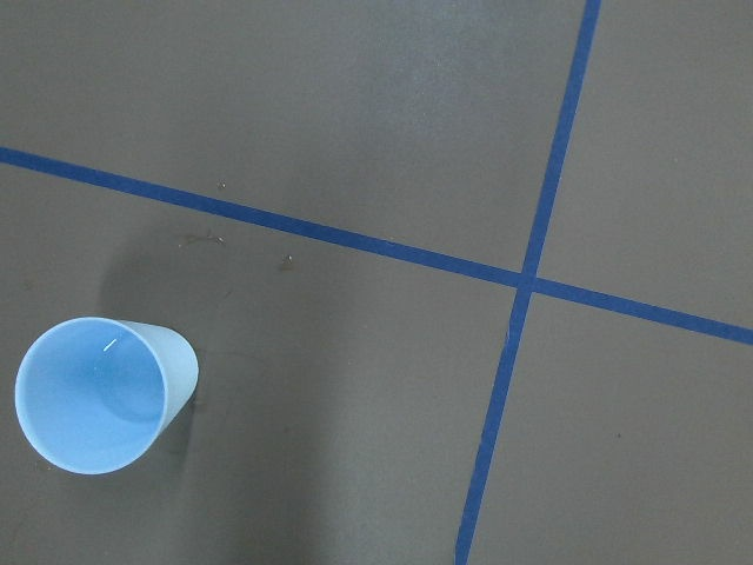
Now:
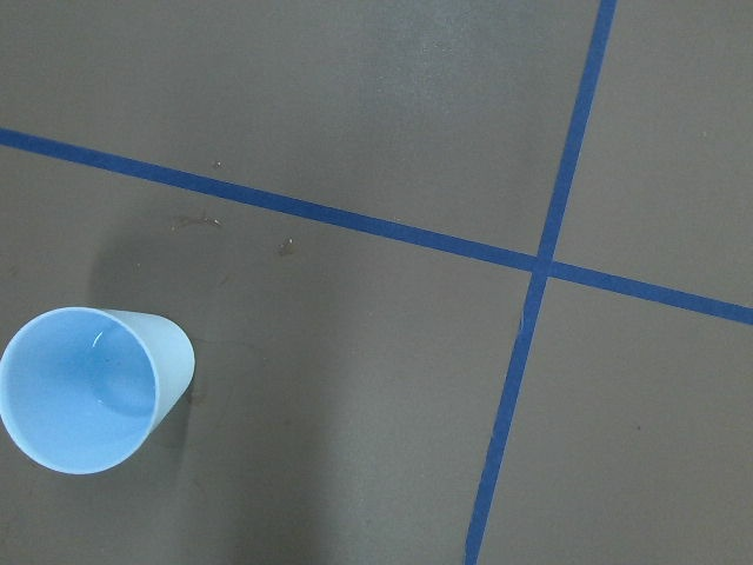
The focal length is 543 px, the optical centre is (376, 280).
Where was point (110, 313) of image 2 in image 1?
[122, 323]
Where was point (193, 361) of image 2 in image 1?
[197, 371]
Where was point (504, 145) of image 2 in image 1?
[490, 169]
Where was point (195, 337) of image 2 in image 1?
[199, 347]
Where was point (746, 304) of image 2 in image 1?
[718, 318]
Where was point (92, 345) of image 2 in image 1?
[103, 353]
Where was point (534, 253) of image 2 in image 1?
[519, 270]
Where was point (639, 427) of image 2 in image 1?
[619, 435]
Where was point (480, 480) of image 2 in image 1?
[469, 486]
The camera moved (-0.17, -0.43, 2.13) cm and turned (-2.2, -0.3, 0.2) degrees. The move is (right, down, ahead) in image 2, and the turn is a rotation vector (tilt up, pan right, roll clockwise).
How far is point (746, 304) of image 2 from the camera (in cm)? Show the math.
In image 1: (718, 318)
Lens distortion: small
With the camera's turn undone = (718, 318) rotated by (2.2, 0.3, -0.2) degrees = (721, 296)
Shift in x = 721 - 746 = -25 px
Pixels from centre = 721 - 376 = 345 px
Depth = (focal length * move right - pixels from centre * move ahead) / shift = (543 * (-0.17) - 345 * 2.13) / (-25) = (-92.31 - 734.85) / (-25) = -827.16 / (-25) = 33.1 cm
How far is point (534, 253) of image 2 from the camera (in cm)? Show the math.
In image 1: (519, 270)
Lens distortion: small
With the camera's turn undone = (519, 270) rotated by (2.2, 0.3, -0.2) degrees = (522, 249)
Shift in x = 522 - 534 = -12 px
Pixels from centre = 522 - 376 = 146 px
Depth = (focal length * move right - pixels from centre * move ahead) / shift = (543 * (-0.17) - 146 * 2.13) / (-12) = (-92.31 - 310.98) / (-12) = -403.29 / (-12) = 33.6 cm
